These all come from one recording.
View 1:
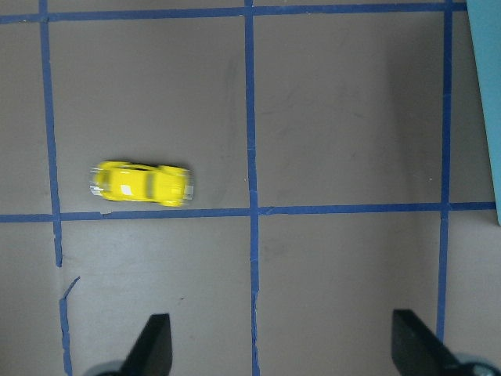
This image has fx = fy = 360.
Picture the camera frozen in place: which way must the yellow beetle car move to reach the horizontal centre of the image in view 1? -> Right.
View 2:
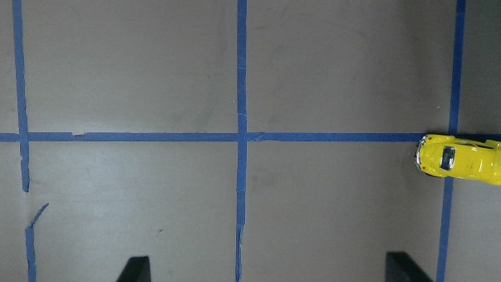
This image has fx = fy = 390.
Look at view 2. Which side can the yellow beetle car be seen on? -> Right.
